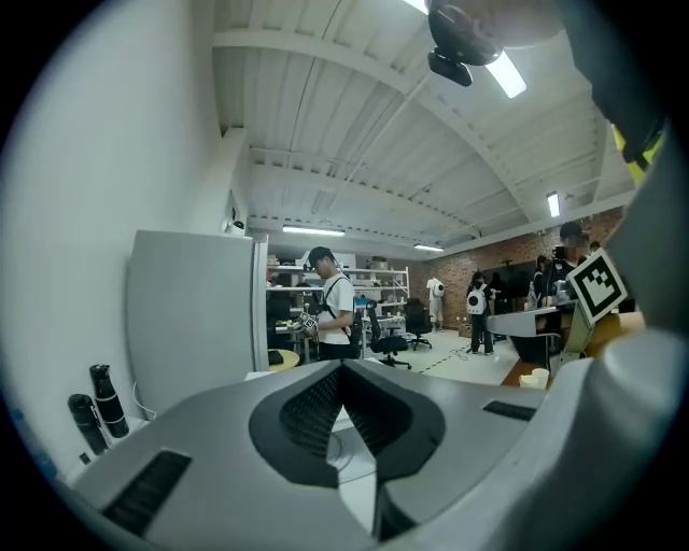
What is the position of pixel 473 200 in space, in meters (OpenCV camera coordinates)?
(2.494, -1.458, 2.524)

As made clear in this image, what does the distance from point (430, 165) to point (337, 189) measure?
1345 mm

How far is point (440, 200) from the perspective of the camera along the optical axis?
2.670 m

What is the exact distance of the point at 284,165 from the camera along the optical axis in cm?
183.8

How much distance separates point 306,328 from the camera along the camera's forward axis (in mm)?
1177

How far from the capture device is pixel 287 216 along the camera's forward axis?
326.1 cm

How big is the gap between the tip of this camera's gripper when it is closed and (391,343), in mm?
2609

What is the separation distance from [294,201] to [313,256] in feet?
6.305

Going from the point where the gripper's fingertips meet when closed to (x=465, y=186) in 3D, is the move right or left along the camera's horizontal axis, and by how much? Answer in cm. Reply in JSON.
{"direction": "right", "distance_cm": 200.7}

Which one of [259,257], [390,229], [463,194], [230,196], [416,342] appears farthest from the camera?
[390,229]

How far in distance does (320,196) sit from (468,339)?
15.733 feet

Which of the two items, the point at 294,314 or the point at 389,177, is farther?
the point at 294,314

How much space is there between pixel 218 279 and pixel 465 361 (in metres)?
3.534

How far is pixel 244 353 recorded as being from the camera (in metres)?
0.526

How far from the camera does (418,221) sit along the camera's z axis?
11.784 ft

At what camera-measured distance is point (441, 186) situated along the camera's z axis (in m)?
2.255

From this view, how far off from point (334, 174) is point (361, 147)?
59.5cm

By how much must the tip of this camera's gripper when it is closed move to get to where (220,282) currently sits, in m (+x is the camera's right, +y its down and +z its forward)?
(-0.467, -0.027, 0.402)

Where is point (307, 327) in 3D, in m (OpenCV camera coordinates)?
(-0.285, 0.397, 1.178)

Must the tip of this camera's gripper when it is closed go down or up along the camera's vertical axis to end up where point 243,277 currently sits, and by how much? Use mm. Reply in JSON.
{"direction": "up", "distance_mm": 46}

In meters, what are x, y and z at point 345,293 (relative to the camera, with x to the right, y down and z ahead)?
(-0.001, 0.141, 1.256)

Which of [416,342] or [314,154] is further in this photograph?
[416,342]

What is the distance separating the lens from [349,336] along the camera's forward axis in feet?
4.354

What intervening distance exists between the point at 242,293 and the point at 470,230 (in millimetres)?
5137

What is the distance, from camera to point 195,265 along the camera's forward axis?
1.527 ft

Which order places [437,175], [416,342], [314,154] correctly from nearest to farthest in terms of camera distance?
[314,154]
[437,175]
[416,342]

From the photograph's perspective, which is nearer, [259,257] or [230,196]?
[259,257]
